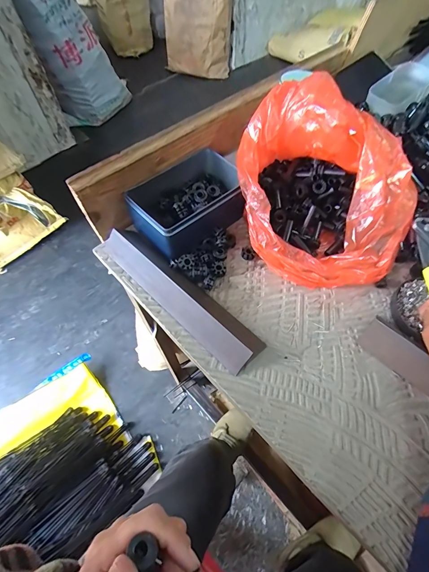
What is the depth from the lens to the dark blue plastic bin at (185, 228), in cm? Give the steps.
Edge pixels: (135, 227), (236, 170)
True span parallel to the image plane ≈ 15.8 cm
Span in pixels = √((236 − 135)² + (227 − 170)²) = 116 px
Focal length ≈ 310 px
Depth = focal length × true span ÷ span in pixels = 310 × 15.8 ÷ 116 = 42.2 cm
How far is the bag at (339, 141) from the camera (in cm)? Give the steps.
Edge pixels: (325, 71), (325, 288)
True span parallel to the image plane ≈ 26.4 cm
Span in pixels = 288 − 71 = 217 px
Depth = focal length × true span ÷ span in pixels = 310 × 26.4 ÷ 217 = 37.7 cm
